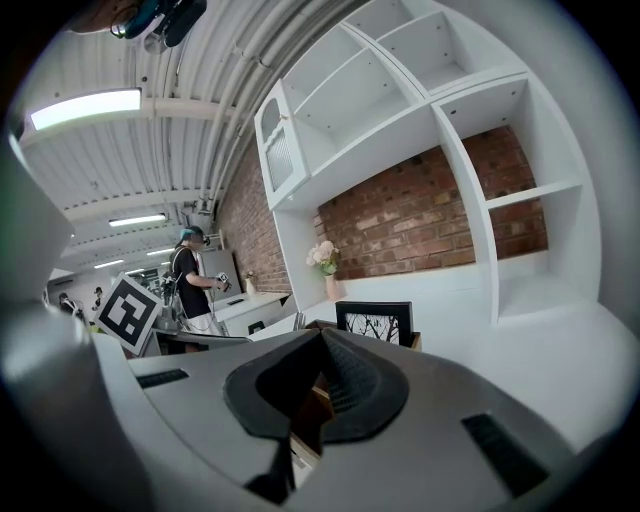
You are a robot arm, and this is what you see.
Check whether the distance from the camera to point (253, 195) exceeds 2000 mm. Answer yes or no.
no
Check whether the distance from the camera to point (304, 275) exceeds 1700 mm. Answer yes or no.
no
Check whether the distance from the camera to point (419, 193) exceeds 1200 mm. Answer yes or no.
no
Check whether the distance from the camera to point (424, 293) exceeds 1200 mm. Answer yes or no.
no
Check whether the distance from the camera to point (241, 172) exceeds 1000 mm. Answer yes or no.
yes
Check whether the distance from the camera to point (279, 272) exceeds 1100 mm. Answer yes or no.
yes
